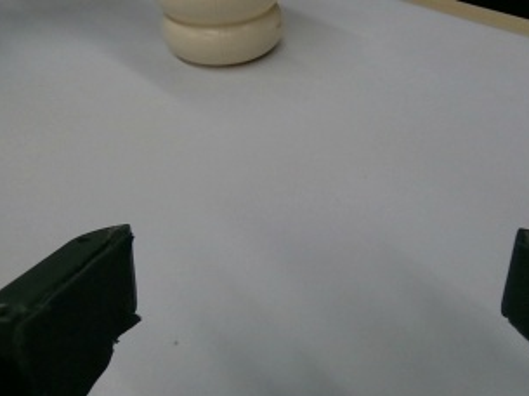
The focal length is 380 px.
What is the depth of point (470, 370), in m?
0.145
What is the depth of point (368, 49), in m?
0.321
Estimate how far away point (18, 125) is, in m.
0.264
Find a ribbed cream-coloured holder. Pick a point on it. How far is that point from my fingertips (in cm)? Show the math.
Where the fingertips would meet: at (310, 230), depth ≈ 11.2 cm
Ribbed cream-coloured holder: at (221, 32), depth ≈ 28.4 cm
Forward = object depth - fingertip depth = 28.4 - 11.2 = 17.2 cm
Right of the fingertips ≈ -5.4 cm
Down from the fingertips ≈ -14.0 cm
Straight-line distance = sqrt(forward^2 + right^2 + down^2) = sqrt(17.2^2 + (-5.4)^2 + (-14.0)^2) = 22.8 cm
